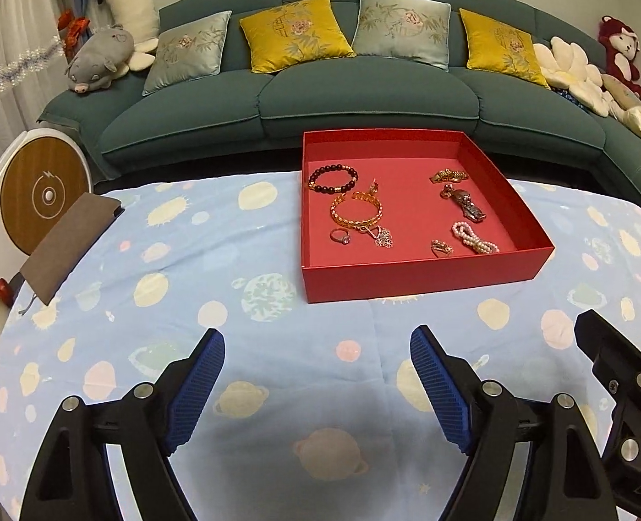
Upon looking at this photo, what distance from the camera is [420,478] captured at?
143 mm

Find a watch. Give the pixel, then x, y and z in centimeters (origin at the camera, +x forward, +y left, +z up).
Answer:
(466, 205), at (30.5, -17.6, 6.6)

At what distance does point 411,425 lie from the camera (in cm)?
17.0

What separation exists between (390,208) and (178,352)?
267 millimetres

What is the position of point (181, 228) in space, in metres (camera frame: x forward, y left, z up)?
(0.322, 0.172, 0.039)

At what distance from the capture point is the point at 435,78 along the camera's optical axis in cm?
75.2

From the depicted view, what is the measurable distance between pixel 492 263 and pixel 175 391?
0.786 feet

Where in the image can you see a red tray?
(418,274)

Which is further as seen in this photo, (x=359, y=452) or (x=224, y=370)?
(x=224, y=370)

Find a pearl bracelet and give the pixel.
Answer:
(473, 237)

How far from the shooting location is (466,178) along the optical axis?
34.8 cm

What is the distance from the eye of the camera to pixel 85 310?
0.247 m

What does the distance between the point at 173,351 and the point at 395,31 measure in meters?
1.262

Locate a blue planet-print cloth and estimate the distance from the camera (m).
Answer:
(226,281), 0.266 m

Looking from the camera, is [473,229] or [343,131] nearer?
[473,229]

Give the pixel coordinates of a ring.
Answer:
[340,237]

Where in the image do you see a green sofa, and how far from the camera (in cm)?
[363,102], 72.9 cm

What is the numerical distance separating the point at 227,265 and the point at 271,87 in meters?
0.742

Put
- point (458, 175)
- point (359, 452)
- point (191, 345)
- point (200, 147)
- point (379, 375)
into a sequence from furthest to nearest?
point (200, 147)
point (458, 175)
point (191, 345)
point (379, 375)
point (359, 452)

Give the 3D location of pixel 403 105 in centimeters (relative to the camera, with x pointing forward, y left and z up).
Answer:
(72.3, -24.5, 45.7)

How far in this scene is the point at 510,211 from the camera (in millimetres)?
271

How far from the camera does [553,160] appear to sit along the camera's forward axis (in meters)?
0.779

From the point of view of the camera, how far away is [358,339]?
21.9 cm
